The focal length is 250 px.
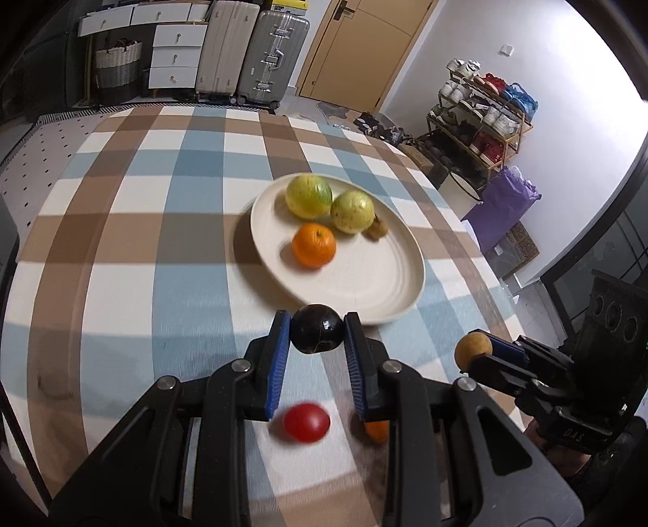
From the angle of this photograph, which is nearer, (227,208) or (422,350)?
(422,350)

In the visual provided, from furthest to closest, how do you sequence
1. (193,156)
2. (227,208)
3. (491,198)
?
(491,198) → (193,156) → (227,208)

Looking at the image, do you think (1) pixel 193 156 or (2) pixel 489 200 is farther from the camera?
(2) pixel 489 200

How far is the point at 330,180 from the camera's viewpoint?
1.057 ft

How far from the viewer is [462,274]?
1.148ft

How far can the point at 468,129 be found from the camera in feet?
4.500

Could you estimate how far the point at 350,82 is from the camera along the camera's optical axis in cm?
216.3

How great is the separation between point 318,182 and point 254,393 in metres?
0.231

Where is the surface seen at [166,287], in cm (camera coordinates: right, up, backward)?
(-12.9, -2.8, -18.4)

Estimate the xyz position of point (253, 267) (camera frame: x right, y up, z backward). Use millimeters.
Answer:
(-60, -13, -230)

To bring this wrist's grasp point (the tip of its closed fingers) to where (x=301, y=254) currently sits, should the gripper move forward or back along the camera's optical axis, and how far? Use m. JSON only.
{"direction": "forward", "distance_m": 0.100}

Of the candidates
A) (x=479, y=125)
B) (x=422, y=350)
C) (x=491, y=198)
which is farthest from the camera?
(x=479, y=125)

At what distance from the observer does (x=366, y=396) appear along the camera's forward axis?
68 mm

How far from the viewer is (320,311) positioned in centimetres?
12.1

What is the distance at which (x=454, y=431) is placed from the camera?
0.051m

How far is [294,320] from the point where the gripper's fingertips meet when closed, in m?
0.014

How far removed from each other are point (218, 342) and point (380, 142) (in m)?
0.601

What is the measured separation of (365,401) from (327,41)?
2.630 metres

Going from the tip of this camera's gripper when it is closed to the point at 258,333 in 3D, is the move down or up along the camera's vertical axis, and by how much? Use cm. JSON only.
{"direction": "down", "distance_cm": 3.0}

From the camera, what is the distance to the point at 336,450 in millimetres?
148

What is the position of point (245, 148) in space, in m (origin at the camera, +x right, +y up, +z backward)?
(-0.112, 0.165, -0.354)

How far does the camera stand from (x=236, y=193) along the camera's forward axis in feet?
0.932

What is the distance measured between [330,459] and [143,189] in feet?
1.082

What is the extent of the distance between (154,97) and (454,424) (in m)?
2.184

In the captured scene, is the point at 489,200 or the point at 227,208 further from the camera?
the point at 489,200

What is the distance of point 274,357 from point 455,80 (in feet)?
6.831

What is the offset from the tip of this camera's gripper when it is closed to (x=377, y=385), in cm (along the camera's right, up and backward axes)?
(2.0, -0.8, 5.9)
